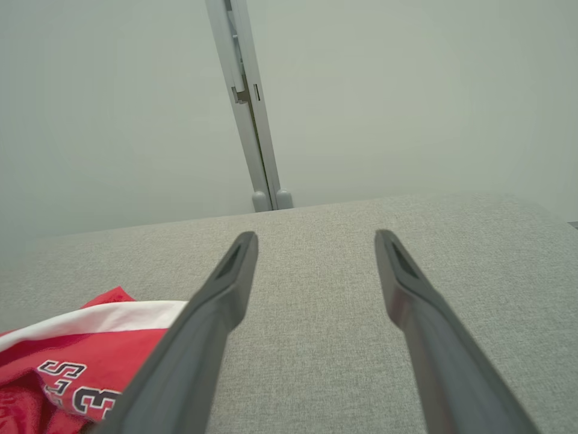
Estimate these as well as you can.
At what distance from the camera does the point at (480, 118) appear?
[A] 141.0 cm
[B] 304.6 cm
[C] 65.2 cm
C
Which is closer: the point at (388, 139), the point at (52, 204)?
[A] the point at (52, 204)
[B] the point at (388, 139)
B
Estimate the true distance between the point at (388, 139) and the point at (167, 125).
[A] 52.9 cm
[B] 33.5 cm
A
What's the distance from my viewpoint to the point at (100, 289)?
[A] 34.4 cm
[B] 53.3 cm
[C] 128.1 cm
[D] 82.6 cm
A
Estimate how far from the lens the point at (167, 125) is.
[A] 72.2 cm
[B] 116.8 cm
[C] 189.0 cm
[D] 44.6 cm
A
